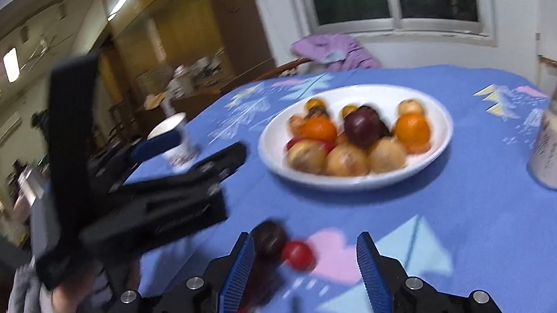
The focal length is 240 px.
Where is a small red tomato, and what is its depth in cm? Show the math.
Location: (299, 254)
Edges: (286, 243), (313, 268)
Size in the image = sqrt((313 - 286)**2 + (268 - 243)**2) = 37 px
True size ~ 3.2 cm
Depth = focal length * true size / size in the image = 240 * 3.2 / 37 = 20.8 cm
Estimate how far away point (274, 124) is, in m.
0.358
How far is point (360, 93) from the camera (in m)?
0.389
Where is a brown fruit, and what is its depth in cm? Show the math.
Location: (346, 160)
Edges: (326, 160), (367, 160)
Size in the image = 367 - 326 = 41 px
True size ~ 4.3 cm
Depth = focal length * true size / size in the image = 240 * 4.3 / 41 = 25.2 cm
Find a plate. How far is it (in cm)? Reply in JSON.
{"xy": [385, 97], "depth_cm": 36.8}
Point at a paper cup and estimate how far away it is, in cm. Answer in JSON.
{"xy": [180, 156], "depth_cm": 38.1}
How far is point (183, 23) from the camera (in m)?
1.350
